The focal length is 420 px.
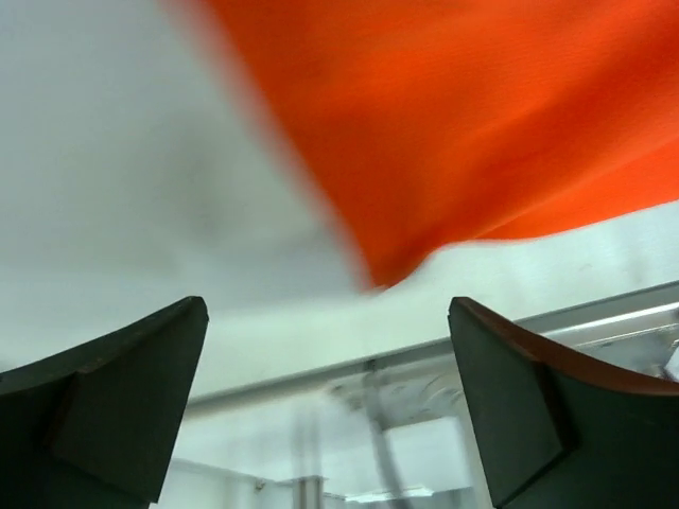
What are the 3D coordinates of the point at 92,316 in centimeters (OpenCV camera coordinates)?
(-11.0, 2.4, 18.4)

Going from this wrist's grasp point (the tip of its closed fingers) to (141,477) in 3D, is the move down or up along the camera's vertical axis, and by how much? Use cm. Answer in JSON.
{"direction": "down", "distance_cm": 3.8}

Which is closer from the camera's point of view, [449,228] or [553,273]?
[449,228]

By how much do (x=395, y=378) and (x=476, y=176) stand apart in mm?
151

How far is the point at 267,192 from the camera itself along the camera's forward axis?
0.129 m

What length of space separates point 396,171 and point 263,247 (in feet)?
0.185

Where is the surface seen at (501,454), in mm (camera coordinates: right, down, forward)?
(41, 48, 102)

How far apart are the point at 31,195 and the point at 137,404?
0.244ft

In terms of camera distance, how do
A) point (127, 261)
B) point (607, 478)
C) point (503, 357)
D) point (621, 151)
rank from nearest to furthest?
1. point (607, 478)
2. point (503, 357)
3. point (621, 151)
4. point (127, 261)

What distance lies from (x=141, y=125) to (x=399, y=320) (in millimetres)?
140

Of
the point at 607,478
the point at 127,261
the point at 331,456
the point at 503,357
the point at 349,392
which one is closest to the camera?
the point at 607,478

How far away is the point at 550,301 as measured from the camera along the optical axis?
196 mm

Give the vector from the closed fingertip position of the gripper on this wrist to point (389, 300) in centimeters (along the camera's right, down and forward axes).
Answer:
(2.9, 0.1, 3.7)

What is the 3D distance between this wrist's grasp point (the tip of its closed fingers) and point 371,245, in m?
0.029

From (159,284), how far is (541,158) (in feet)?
0.481

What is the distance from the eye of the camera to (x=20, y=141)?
4.30 inches

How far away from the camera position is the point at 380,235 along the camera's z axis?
5.85 inches

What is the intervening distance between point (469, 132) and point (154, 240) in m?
0.110

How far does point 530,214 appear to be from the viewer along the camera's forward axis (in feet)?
0.470

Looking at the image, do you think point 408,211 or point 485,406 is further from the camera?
point 408,211

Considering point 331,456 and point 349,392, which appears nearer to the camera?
point 349,392

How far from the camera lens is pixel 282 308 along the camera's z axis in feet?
0.613

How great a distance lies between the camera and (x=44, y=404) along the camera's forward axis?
70 mm

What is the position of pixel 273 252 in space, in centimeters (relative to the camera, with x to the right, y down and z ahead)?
(-2.4, -0.3, 15.4)

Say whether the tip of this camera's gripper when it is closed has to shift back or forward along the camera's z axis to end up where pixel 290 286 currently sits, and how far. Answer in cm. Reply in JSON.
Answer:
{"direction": "forward", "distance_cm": 2.4}

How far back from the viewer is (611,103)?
0.110m

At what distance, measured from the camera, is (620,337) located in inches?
8.60
